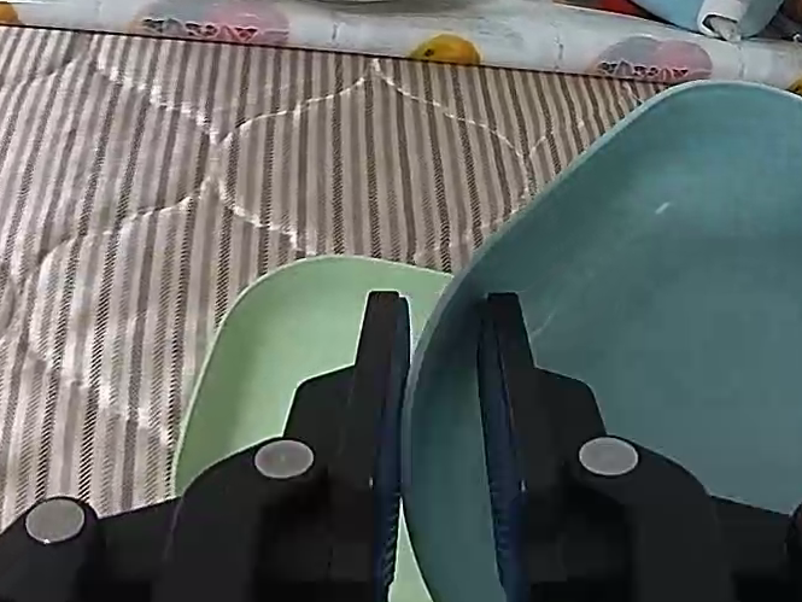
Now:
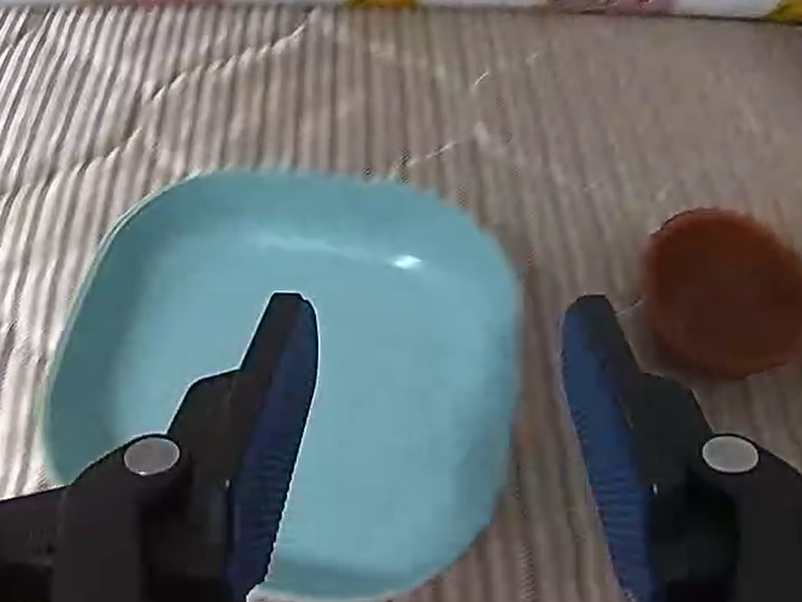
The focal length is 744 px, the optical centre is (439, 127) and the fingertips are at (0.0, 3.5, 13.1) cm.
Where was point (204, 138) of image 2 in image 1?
[280, 190]
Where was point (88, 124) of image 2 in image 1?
[155, 167]
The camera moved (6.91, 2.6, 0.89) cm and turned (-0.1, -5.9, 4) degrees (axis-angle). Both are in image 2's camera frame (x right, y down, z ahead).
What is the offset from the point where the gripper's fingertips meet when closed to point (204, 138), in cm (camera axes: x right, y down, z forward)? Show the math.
Match in image 1: (280, 190)
Lens distortion: small
Corrected for the turn = (280, 190) rotated by (0.1, 5.9, -4) degrees = (363, 196)
Shift in x = 363 − 204 = 159 px
Pixels from centre = 363 − 439 = -76 px
Depth = (focal length × move right − pixels from centre × move ahead) ÷ shift = (744 × 6.91 − (-76) × 0.89) ÷ 159 = (5141.04 − (-67.64)) ÷ 159 = 5208.68 ÷ 159 = 32.8 cm
Right of the camera ≈ -10.7 cm
Down from the camera ≈ 0.5 cm
Offset = (right, down, depth) − fingertips = (-10.7, 0.5, 32.8) − (0.0, 3.5, 13.1) = (-10.7, -3.0, 19.7) cm
If I closed now, would that point be between the fingertips? no
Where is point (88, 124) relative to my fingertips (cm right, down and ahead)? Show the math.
Match in image 1: (155, 167)
Lens distortion: too large to triangulate
Depth ≈ 31.6 cm
Right of the camera ≈ -16.2 cm
Down from the camera ≈ -0.1 cm
Offset = (right, down, depth) − fingertips = (-16.2, -0.1, 31.6) − (0.0, 3.5, 13.1) = (-16.2, -3.6, 18.5) cm
If I closed now, would that point be between the fingertips? no
